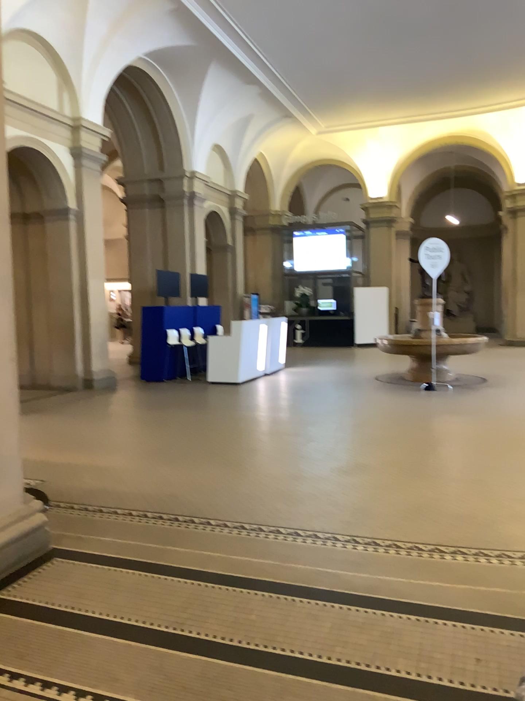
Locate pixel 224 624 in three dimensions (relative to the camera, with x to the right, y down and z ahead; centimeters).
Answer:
(-17, 128, 265)

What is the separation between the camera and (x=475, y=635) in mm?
2506

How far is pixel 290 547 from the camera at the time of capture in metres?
3.49

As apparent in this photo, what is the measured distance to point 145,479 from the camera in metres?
4.67

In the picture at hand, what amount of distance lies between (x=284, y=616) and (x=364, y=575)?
592mm

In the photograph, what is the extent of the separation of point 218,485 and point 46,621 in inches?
78.8

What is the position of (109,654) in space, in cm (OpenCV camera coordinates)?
(-63, 130, 243)

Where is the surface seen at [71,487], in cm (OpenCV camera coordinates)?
(-147, 111, 449)

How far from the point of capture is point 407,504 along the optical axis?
4.12m

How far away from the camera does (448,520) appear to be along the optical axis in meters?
3.81

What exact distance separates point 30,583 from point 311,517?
1.79 meters

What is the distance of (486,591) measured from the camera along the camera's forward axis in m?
2.87

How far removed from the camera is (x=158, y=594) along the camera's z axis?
2941mm

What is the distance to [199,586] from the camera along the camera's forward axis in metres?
3.03

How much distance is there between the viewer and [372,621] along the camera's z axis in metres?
2.66
